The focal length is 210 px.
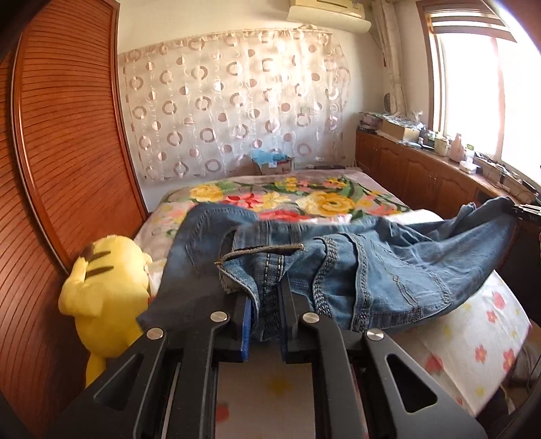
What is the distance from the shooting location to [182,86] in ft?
4.833

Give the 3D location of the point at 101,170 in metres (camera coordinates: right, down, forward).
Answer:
(-0.713, -0.250, 0.682)

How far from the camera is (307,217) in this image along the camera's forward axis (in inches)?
38.38

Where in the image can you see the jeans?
(372, 270)

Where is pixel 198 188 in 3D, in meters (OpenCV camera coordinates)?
(-0.428, -0.249, 1.277)

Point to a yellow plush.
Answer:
(108,297)

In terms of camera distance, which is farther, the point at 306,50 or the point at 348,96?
the point at 348,96

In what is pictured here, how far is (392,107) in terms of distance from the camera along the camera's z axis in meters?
1.587

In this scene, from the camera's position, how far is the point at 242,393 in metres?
0.177

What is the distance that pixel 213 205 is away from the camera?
1.221 ft

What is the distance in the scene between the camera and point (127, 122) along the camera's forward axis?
151.8cm

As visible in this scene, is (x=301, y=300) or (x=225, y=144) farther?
(x=225, y=144)

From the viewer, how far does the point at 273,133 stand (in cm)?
189.3

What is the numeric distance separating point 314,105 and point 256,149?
0.744 metres

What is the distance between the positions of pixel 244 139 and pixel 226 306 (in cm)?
199.6

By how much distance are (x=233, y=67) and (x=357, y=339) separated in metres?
2.078

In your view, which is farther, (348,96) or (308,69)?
(348,96)

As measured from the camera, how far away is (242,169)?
201.0cm

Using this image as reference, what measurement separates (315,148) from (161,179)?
5.262ft
